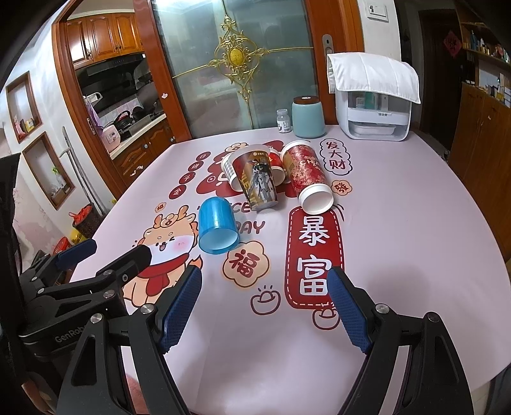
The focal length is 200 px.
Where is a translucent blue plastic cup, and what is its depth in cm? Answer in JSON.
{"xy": [219, 235], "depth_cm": 33.3}
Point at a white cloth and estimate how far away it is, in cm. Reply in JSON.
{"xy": [350, 71], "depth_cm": 40.1}
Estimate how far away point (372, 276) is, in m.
0.266
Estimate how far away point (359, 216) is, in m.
0.354
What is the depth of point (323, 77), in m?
0.571
